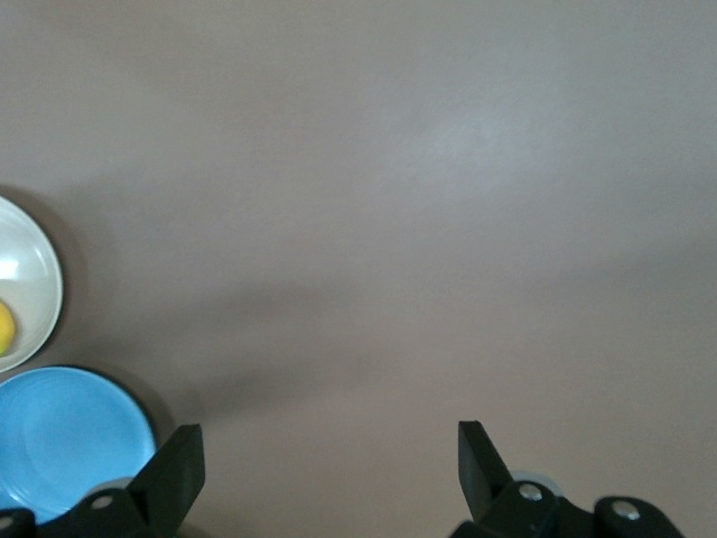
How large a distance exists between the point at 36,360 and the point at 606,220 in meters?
0.633

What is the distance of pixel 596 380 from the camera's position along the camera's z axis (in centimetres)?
47.7

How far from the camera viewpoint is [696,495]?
19.50 inches

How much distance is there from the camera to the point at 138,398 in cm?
47.5

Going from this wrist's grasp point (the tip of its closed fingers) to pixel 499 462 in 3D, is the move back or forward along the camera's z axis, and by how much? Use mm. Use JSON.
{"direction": "back", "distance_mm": 44}

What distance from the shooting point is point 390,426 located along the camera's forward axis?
481 millimetres

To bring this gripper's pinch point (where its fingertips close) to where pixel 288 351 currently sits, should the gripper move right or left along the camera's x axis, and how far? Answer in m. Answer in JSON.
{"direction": "left", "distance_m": 0.068}

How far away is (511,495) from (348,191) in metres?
0.377

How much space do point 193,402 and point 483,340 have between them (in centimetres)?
32.6

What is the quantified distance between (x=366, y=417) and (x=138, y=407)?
248 millimetres

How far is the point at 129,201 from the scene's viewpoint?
0.449 m

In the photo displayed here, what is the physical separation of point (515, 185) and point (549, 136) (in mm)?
60

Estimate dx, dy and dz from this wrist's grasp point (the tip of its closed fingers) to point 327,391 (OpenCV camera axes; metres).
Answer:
(-0.026, 0.073, 0.312)

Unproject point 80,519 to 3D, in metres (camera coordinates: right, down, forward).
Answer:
(-0.064, 0.057, 0.098)

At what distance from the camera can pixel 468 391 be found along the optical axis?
47.8 centimetres

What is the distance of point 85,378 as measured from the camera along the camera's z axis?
0.457m

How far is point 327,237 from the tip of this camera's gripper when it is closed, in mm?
309

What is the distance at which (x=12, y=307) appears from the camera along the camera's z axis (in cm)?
45.0

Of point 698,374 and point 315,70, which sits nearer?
point 315,70

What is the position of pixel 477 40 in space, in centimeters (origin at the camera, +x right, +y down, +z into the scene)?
(11.8, -23.2, 43.4)

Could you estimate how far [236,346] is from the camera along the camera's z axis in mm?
470

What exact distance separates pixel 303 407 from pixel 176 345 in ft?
0.503

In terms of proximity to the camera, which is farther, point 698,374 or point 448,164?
point 698,374

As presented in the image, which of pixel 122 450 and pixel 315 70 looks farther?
pixel 122 450

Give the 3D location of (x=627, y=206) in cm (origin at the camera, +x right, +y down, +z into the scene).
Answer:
(28.2, -6.8, 45.5)
